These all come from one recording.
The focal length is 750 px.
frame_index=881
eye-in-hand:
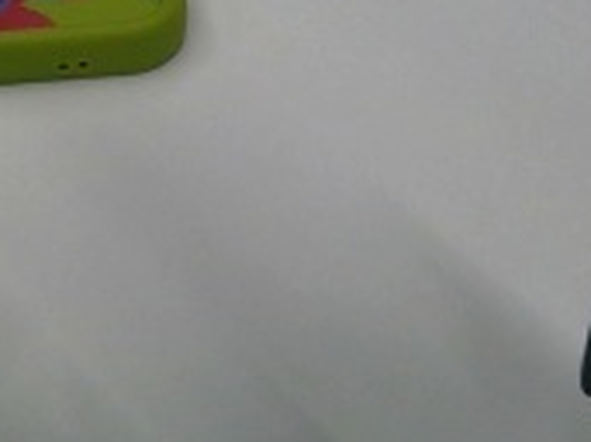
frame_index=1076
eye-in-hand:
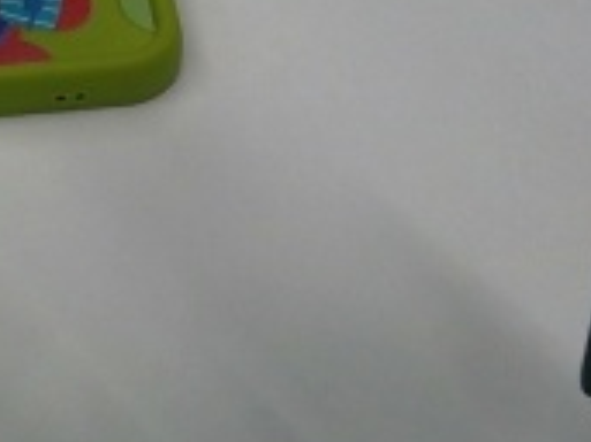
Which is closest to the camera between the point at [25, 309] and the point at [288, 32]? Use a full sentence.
Out of the point at [25, 309] and the point at [288, 32], closest to the camera is the point at [25, 309].
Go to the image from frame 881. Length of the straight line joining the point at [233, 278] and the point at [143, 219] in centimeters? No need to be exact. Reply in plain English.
Straight-line distance, the point at [233, 278] to the point at [143, 219]: 2 cm.
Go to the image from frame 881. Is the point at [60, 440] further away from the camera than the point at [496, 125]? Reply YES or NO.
NO
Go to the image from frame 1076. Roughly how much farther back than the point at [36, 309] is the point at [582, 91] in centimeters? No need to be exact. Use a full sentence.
The extra depth of the point at [582, 91] over the point at [36, 309] is 6 cm.
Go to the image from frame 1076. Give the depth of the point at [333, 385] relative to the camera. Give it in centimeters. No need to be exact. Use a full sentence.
The camera sees the point at [333, 385] at a depth of 15 cm.
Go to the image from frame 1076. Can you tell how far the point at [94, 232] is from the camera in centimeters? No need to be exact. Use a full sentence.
The z-distance from the camera to the point at [94, 232] is 15 cm.
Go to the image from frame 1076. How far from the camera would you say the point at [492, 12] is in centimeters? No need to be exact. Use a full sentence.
The depth at the point at [492, 12] is 21 cm.
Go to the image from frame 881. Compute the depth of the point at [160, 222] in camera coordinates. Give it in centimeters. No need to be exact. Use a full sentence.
The distance from the camera to the point at [160, 222] is 15 cm.
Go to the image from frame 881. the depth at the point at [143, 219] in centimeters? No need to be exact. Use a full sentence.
The depth at the point at [143, 219] is 15 cm.
